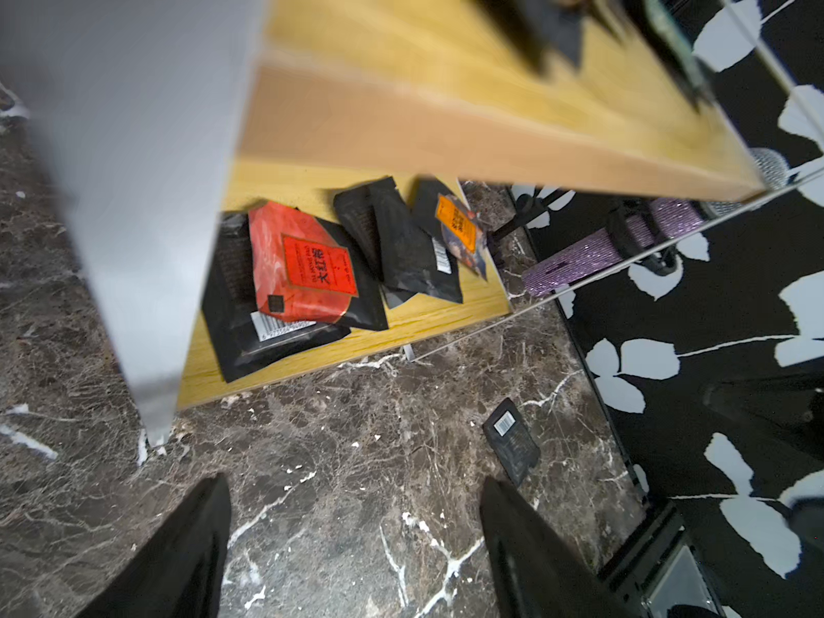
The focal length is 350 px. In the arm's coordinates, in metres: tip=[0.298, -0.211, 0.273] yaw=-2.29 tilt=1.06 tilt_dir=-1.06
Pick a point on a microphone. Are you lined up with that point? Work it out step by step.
Microphone: pixel (671, 217)
Where the gripper would land if it went straight down: (215, 500)
Error right in the picture ≈ 0.329 m
Error up in the picture ≈ 0.221 m
Picture right, in the arm's axes = (cos(yaw), sin(yaw)) = (cos(-2.29), sin(-2.29)) = (-0.659, -0.752)
Picture up, in the arm's axes = (-sin(yaw), cos(yaw)) = (0.752, -0.659)
Move = error right × picture right + error up × picture up = 0.329 × (-0.659, -0.752) + 0.221 × (0.752, -0.659) = (-0.051, -0.393) m
New position = tip + move = (0.298, -0.211) + (-0.051, -0.393) = (0.247, -0.604) m
Distance to move = √((-0.051)² + (-0.393)²) = 0.396 m
Lined up (within 0.02 m)? 0.396 ≥ 0.02, so no
